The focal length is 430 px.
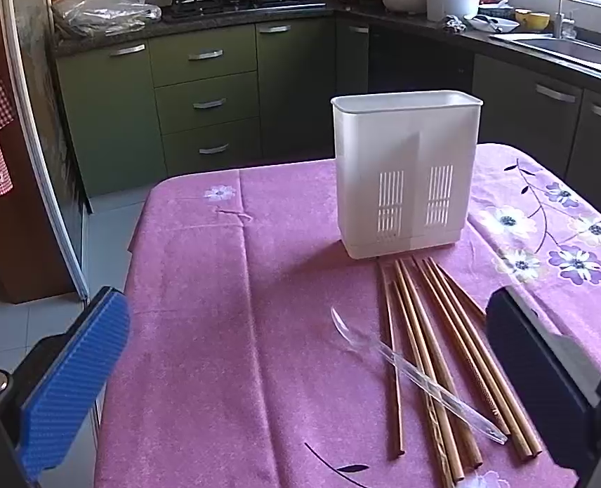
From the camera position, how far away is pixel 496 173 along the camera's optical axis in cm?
59.0

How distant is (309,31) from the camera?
178.3cm

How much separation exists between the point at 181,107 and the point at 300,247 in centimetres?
150.7

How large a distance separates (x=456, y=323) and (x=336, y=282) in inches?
4.87

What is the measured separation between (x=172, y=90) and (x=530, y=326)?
1.840 meters

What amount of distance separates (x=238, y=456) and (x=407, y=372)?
0.478 ft

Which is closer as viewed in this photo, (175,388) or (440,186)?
(175,388)

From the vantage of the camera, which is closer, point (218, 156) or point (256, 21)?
point (256, 21)

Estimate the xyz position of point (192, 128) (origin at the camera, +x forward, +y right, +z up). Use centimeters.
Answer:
(183.9, -48.5, 50.4)

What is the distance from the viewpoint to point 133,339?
0.368m

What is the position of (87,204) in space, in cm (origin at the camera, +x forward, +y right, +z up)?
(186.9, -100.9, 15.6)

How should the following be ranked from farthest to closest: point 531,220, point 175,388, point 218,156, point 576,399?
1. point 218,156
2. point 531,220
3. point 175,388
4. point 576,399

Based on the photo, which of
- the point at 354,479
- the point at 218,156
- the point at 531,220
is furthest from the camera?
the point at 218,156

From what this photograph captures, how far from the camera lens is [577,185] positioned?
952mm

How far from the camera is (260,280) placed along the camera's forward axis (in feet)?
1.418

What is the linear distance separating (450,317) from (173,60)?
164.0cm

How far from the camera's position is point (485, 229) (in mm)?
481

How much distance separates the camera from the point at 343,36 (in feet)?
5.828

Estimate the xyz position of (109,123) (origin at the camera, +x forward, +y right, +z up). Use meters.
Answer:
(1.667, -0.820, 0.491)

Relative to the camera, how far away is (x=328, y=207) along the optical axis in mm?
536

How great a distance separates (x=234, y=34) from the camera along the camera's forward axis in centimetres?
166.4

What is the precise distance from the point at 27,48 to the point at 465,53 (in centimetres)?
141.1

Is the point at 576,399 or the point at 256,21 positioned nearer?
the point at 576,399
